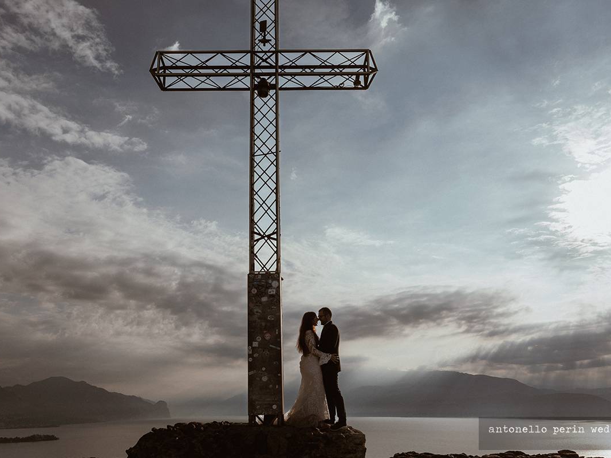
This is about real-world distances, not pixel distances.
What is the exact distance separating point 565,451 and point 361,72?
11.3 m

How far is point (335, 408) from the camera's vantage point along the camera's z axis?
1153 centimetres

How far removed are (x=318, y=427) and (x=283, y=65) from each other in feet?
30.8

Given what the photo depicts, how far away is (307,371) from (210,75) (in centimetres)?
854

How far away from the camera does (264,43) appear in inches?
593

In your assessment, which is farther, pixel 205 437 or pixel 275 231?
pixel 275 231

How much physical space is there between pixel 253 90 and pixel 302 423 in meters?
8.47

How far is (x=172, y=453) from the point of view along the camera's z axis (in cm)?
1089

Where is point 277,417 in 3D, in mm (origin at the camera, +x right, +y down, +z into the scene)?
(-638, 4222, 12203)

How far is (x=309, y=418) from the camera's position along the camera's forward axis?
11.5 metres

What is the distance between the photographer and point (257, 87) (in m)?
14.6

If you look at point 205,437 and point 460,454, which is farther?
point 460,454

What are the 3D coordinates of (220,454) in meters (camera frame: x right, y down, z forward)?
(-1.73, 4.57, 10.99)

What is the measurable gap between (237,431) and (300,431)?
1361 millimetres

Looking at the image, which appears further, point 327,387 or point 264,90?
point 264,90

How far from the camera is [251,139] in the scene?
1393cm

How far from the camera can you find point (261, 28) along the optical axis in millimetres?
15063

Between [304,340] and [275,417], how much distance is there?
6.73ft

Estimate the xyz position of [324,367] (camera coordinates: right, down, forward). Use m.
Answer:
(0.39, 2.92, 11.55)

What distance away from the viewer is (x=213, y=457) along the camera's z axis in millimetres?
10901

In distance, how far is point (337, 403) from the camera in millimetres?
11522
